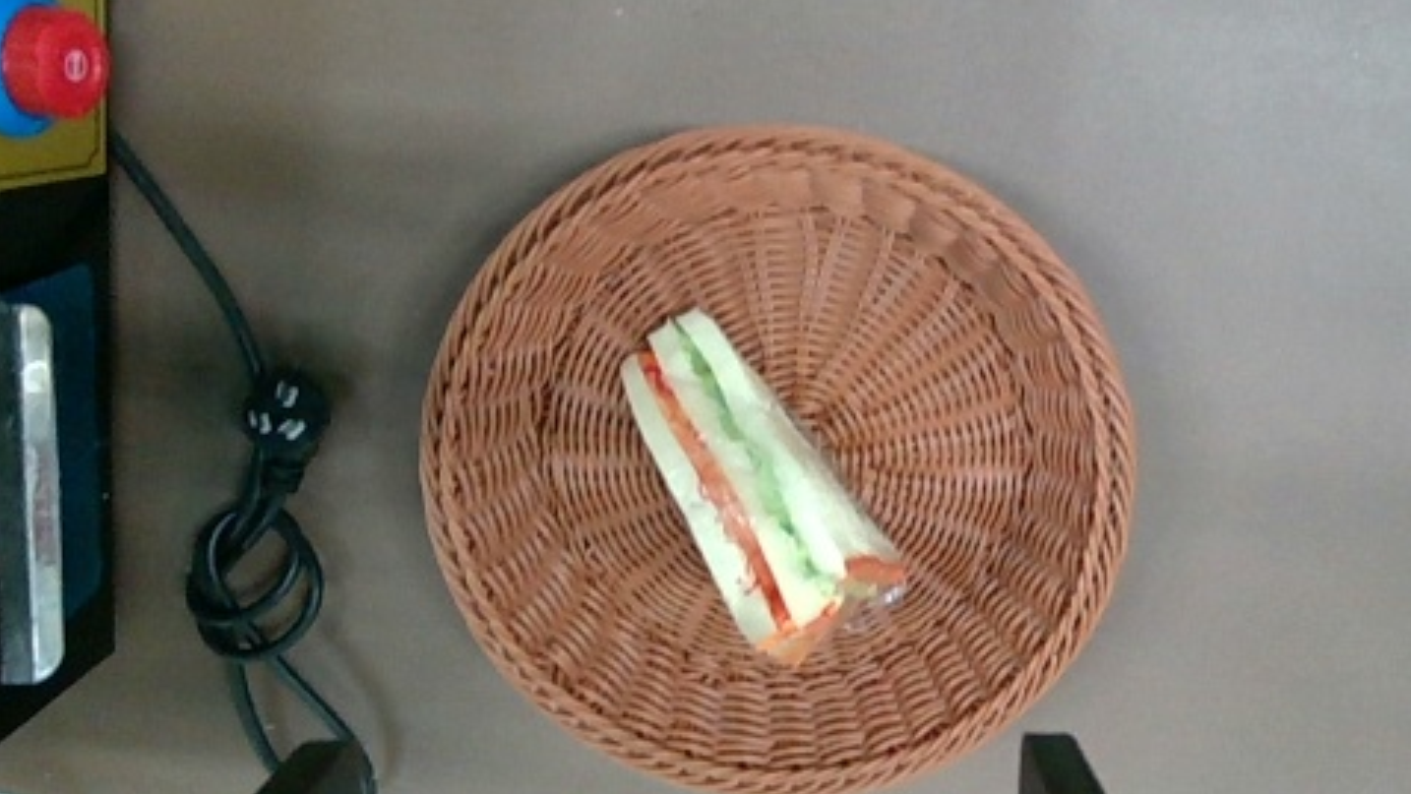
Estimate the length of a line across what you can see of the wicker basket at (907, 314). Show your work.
True size ≈ 29.2 cm
Opposite edges: (423, 461), (1132, 461)
Size in pixels = 1132 - 423 = 709 px
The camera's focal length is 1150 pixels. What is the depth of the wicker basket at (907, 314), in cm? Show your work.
Depth = focal length · true size / size in pixels = 1150 · 29.2 / 709 = 47.4 cm
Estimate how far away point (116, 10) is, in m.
0.493
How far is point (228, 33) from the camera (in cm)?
49.5
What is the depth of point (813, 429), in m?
0.505
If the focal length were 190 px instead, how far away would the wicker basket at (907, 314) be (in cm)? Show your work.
Depth = focal length · true size / size in pixels = 190 · 29.2 / 709 = 7.8 cm
